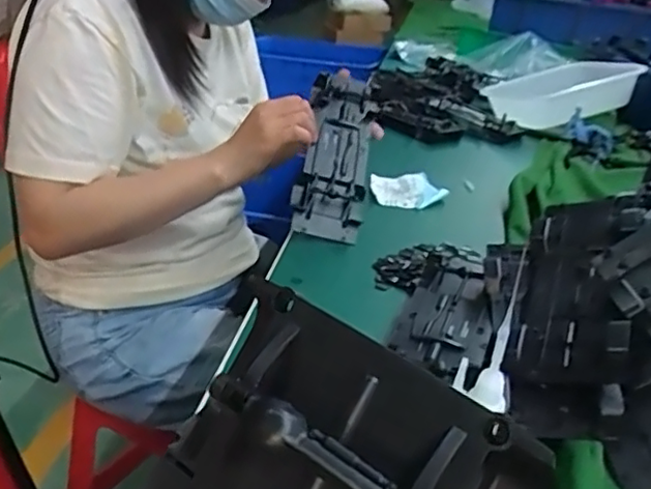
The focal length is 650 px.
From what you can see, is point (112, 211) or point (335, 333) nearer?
point (335, 333)

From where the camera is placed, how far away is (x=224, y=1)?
741 millimetres

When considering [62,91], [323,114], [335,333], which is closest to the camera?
[335,333]

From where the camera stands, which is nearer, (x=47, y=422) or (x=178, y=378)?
(x=178, y=378)

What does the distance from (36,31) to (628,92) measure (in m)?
0.90

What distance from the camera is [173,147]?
0.75m

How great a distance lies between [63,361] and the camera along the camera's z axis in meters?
0.80

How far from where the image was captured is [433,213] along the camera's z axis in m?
0.83

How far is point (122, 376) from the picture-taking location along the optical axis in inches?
30.43

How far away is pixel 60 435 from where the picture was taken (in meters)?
1.47

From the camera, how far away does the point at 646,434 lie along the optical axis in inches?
16.54

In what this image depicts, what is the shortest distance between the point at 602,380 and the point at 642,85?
2.640 feet

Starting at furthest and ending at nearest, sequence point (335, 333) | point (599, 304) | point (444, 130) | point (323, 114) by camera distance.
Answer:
1. point (444, 130)
2. point (323, 114)
3. point (599, 304)
4. point (335, 333)

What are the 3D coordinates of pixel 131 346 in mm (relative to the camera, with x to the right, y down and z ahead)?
(-235, 124, 779)

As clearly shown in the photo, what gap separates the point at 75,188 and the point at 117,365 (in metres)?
0.23

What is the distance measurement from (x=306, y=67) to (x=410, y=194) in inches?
57.33

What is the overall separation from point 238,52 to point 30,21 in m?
0.30

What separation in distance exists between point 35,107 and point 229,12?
25.1 cm

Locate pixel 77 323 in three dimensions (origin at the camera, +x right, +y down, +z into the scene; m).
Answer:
(-0.310, 0.099, 0.797)

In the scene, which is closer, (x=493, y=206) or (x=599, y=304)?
(x=599, y=304)

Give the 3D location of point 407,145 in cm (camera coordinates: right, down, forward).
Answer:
(13.5, -16.4, 108.2)

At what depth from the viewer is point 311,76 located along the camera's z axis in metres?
2.15

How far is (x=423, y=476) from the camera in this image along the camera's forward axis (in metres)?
0.12
